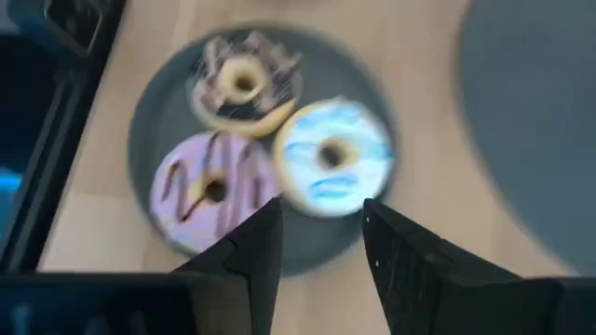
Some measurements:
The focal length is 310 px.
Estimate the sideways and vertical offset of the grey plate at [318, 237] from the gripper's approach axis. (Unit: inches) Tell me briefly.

Move 0.2 in right and 2.7 in down.

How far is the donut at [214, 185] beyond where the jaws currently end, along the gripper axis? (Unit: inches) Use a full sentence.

The forward distance from the fingertips along the gripper's axis to the donut at [214, 185] is 3.5 in.

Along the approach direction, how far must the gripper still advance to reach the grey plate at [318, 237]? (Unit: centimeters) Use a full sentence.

The forward distance from the fingertips along the gripper's axis to the grey plate at [318, 237] is 9.3 cm.

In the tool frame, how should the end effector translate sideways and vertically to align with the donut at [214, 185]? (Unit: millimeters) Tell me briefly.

Go 65 mm left and 26 mm down.

